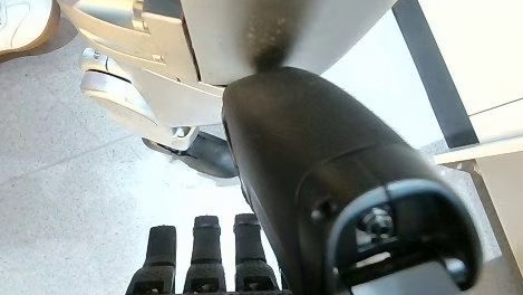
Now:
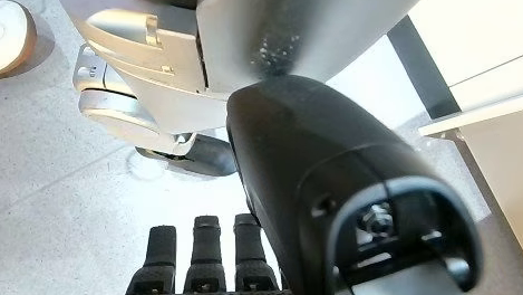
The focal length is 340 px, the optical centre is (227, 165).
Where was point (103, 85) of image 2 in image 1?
[105, 68]
